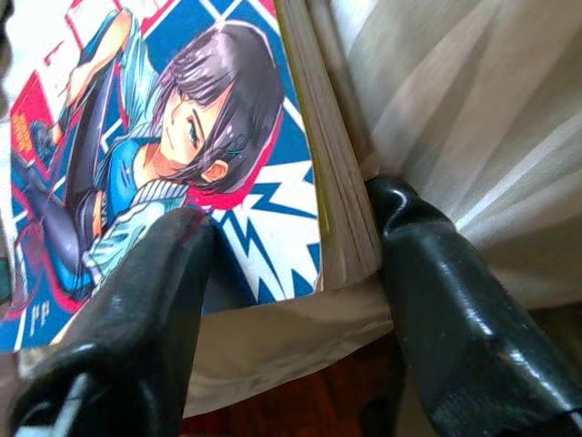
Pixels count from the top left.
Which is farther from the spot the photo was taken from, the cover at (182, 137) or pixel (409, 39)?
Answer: The cover at (182, 137) lies farther out.
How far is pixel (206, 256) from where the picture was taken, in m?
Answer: The camera is 0.085 metres from pixel (206, 256).
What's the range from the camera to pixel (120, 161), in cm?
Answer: 13.1 centimetres, roughly.
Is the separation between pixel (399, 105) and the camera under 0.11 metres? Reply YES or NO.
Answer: YES
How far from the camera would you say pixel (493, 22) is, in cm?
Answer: Roughly 7.0 centimetres from the viewpoint.
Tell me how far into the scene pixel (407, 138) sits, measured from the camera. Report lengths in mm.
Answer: I'd say 87 millimetres.
